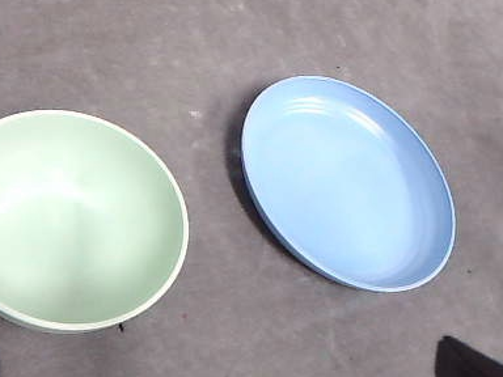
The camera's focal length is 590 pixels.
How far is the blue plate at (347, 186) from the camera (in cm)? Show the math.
Physical span ≈ 19.7 cm
Edge pixels: (258, 96), (435, 273)
Span in pixels = sqrt((435 - 258)^2 + (273 - 96)^2) = 250 px
Depth = focal length * physical span / span in pixels = 590 * 19.7 / 250 = 46.5 cm
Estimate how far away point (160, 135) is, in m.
0.450
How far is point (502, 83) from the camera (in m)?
0.687
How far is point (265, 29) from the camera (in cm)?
56.0
